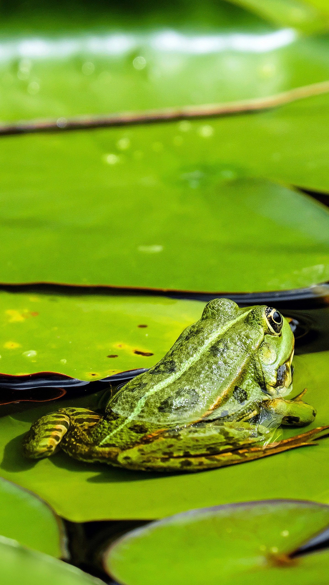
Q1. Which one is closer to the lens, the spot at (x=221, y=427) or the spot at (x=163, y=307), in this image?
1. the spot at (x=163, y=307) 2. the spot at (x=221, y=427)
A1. 2.

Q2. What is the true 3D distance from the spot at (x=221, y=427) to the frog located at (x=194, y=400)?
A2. 0.4 in

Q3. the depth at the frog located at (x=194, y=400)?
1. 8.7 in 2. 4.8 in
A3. 1.

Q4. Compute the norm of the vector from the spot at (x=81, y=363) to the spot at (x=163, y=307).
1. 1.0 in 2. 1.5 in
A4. 2.

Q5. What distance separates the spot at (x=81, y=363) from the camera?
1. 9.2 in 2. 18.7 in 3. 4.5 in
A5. 1.

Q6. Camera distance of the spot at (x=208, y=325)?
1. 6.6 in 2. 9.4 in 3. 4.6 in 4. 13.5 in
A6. 2.

